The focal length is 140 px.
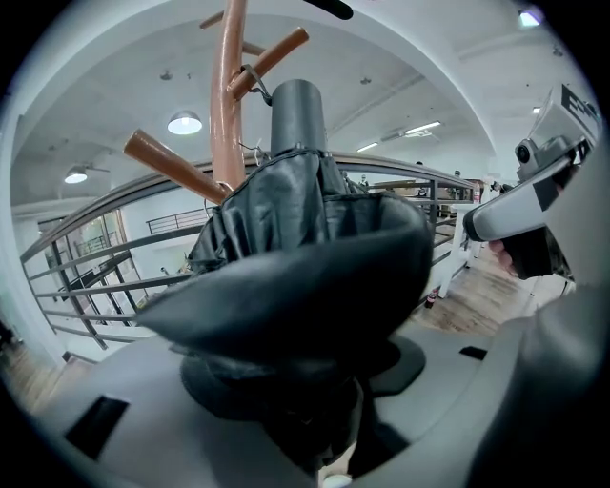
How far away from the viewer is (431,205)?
2.855 ft

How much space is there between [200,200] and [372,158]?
6593mm

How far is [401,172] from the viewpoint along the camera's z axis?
73.5 centimetres

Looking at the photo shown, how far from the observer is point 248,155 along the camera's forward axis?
500mm

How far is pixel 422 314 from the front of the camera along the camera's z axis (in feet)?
2.755

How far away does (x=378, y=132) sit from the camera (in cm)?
427.9

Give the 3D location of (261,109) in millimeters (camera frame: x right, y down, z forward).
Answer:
(-1189, -3715, 3124)

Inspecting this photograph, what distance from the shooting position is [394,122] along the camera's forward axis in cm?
350.6

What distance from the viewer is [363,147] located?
5537mm

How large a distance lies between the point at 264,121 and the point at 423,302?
18.374ft

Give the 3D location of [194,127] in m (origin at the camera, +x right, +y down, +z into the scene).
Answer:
(-1.776, -1.847, 1.626)

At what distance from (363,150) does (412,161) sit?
2337 millimetres

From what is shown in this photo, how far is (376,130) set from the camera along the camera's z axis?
4189mm

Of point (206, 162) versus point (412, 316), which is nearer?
point (206, 162)

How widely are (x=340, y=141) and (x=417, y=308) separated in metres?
6.508
